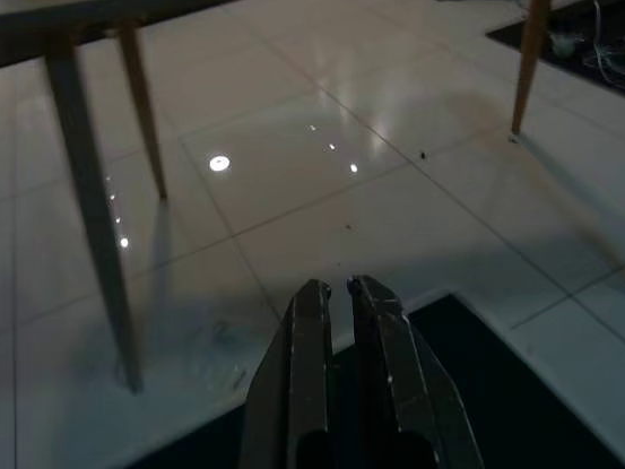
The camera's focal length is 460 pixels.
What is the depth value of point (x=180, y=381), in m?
0.95
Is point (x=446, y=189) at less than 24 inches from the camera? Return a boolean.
False
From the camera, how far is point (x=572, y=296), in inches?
40
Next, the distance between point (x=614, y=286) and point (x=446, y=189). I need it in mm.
464
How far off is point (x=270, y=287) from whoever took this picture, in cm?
110
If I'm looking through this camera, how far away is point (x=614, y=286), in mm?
1009
